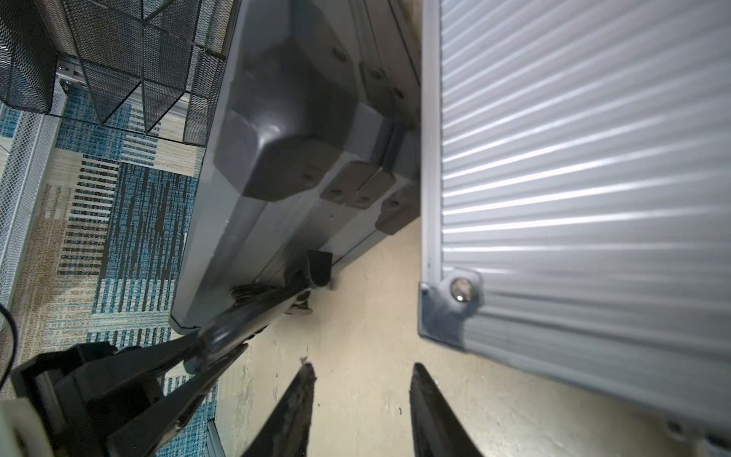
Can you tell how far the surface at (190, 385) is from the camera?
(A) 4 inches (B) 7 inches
(B) 7 inches
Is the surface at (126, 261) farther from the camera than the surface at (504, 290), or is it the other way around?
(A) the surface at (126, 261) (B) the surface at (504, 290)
(A) the surface at (126, 261)
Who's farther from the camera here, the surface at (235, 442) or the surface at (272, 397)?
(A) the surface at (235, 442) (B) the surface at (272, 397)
(A) the surface at (235, 442)
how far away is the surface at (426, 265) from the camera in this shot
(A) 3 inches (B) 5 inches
(A) 3 inches
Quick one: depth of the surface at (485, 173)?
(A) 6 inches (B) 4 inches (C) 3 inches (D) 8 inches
(C) 3 inches
